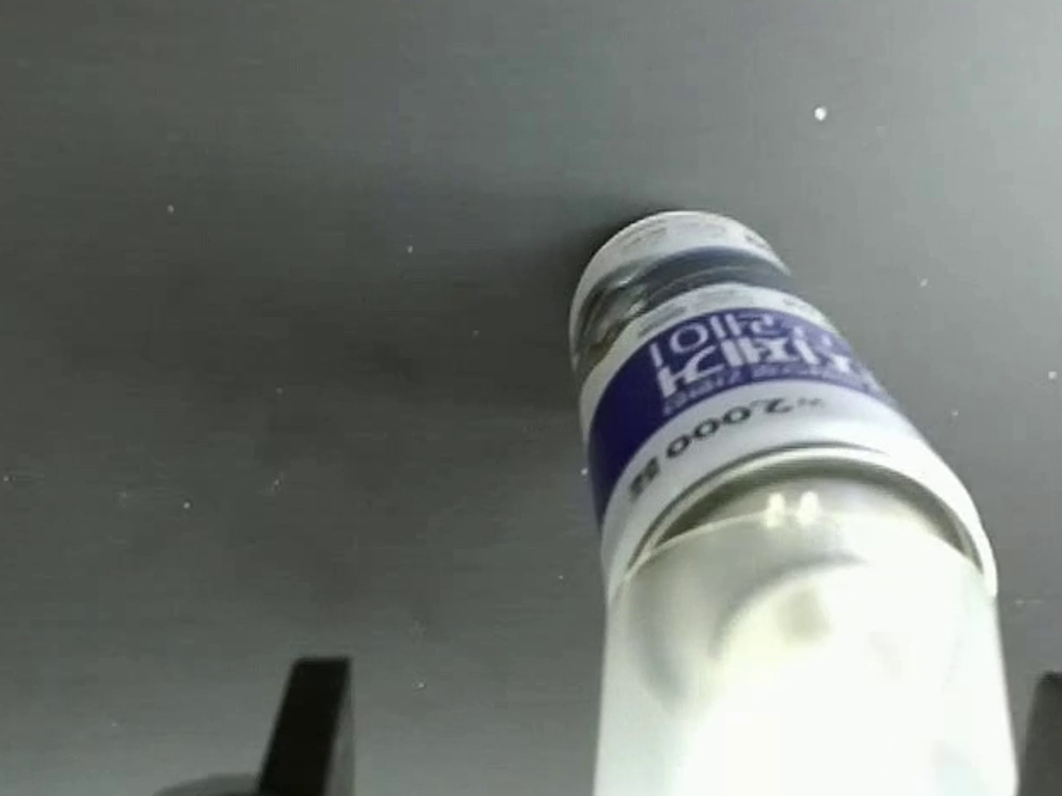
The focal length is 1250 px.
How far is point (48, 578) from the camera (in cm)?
39.8
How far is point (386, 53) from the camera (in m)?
0.320
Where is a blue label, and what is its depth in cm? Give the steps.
Pixel: (737, 346)
Endpoints: (589, 439), (843, 340)
Size in the image = sqrt((843 - 589)^2 + (439 - 340)^2) = 273 px
Physical size: about 5.1 cm
Distance from the camera = focal length * physical size / size in the image = 1250 * 5.1 / 273 = 23.4 cm
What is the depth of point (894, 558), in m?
0.186
